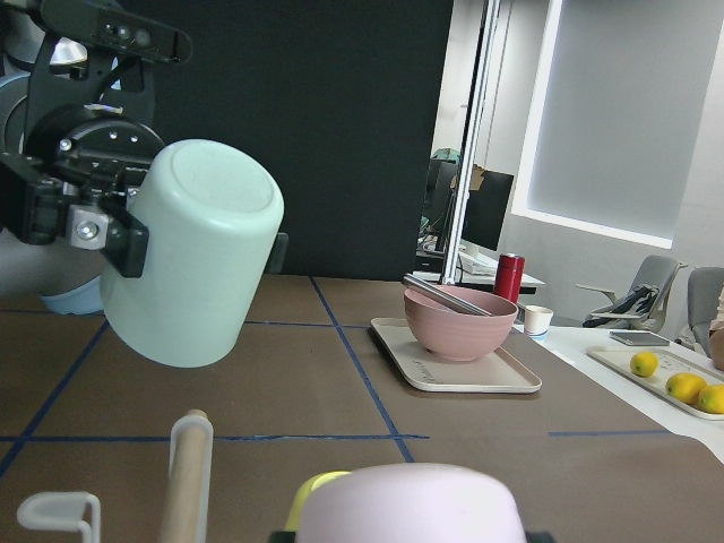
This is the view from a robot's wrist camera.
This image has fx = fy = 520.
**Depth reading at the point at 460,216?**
about 1.413 m

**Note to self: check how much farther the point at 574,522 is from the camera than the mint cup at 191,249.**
about 0.249 m

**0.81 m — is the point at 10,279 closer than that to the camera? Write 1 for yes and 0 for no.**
1

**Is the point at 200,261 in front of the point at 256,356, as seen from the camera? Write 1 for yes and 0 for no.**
1

